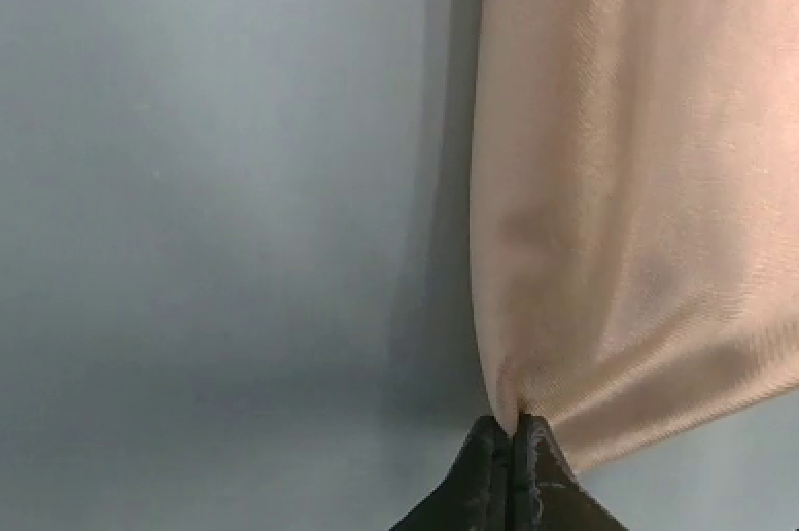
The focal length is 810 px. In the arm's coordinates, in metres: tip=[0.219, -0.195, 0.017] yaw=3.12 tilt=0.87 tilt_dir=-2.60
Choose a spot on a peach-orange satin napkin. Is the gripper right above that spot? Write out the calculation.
Peach-orange satin napkin: pixel (744, 31)
Going straight down, the gripper lands at: (464, 408)
Offset right in the image ~ 0.072 m
Offset up in the image ~ 0.065 m
Image right, in the arm's axes = (cos(yaw), sin(yaw)) = (cos(3.12), sin(3.12)) = (-1.000, 0.022)
Image up, in the arm's axes = (-sin(yaw), cos(yaw)) = (-0.022, -1.000)
Move = offset right * image right + offset up * image up = 0.072 * (-1.000, 0.022) + 0.065 * (-0.022, -1.000) = (-0.073, -0.063) m
Goal = tip + move = (0.219, -0.195) + (-0.073, -0.063) = (0.146, -0.258) m
Length of the move = sqrt((-0.073)**2 + (-0.063)**2) = 0.096 m
Lined up (within 0.02 m)? 0.096 >= 0.02, so no
